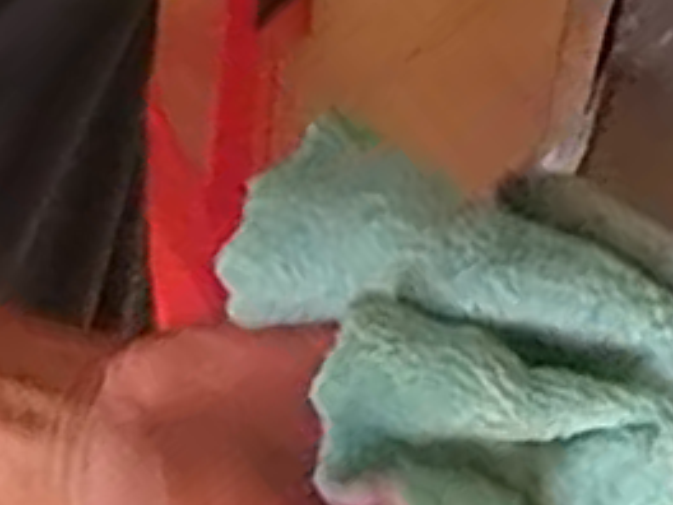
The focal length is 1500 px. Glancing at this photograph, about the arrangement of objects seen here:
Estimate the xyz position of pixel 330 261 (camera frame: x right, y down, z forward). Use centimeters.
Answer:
(-0.1, 0.2, 30.7)

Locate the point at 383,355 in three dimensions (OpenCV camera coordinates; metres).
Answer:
(0.009, 0.020, 0.290)

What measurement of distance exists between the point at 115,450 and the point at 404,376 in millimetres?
79

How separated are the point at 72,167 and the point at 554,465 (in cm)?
29.1

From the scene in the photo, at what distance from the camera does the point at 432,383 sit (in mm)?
287

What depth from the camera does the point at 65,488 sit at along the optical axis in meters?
0.34

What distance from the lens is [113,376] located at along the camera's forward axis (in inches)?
13.75

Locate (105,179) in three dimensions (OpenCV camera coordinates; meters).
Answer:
(-0.082, -0.025, 0.542)

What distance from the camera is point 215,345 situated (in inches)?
13.86

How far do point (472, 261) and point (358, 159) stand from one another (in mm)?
37

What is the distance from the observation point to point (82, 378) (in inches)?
13.89

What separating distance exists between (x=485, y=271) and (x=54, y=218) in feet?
0.88

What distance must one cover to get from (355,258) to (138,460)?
0.223 ft

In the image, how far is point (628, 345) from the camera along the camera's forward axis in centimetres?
28.2

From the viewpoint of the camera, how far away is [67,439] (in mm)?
341

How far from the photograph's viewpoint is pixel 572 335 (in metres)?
0.28

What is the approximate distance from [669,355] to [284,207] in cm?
8.5

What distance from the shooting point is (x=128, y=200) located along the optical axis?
547 millimetres
